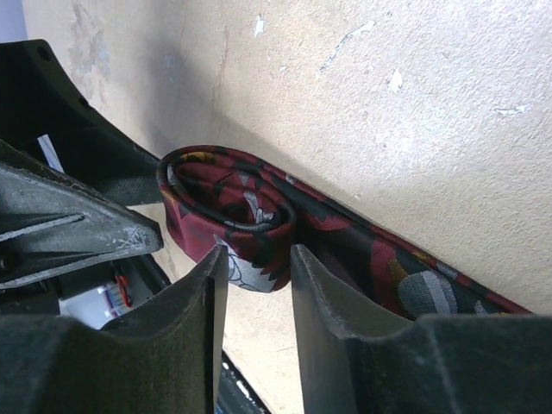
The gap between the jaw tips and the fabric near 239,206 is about 2.8 centimeters.
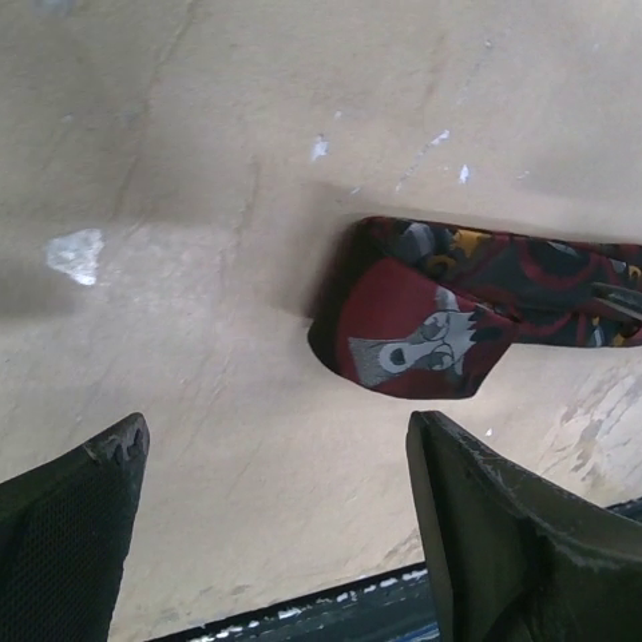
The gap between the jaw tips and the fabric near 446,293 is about 7.3 centimeters.
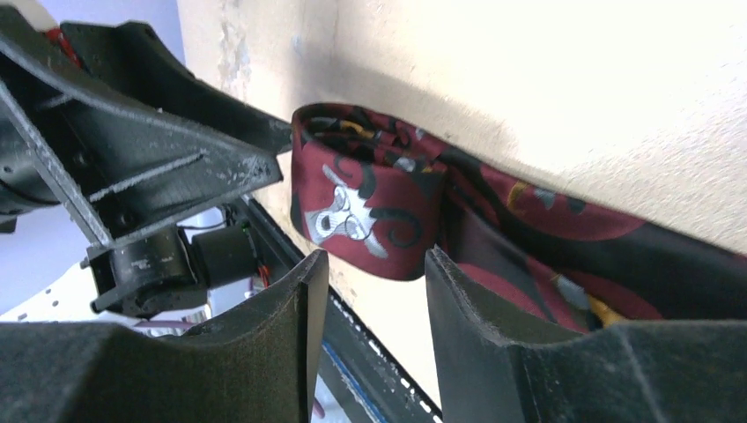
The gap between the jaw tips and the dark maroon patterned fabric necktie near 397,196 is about 2.6 centimeters.
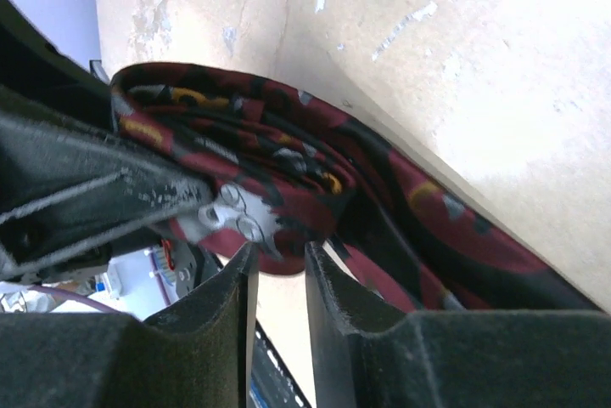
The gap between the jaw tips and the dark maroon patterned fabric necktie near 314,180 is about 3.0 centimeters.
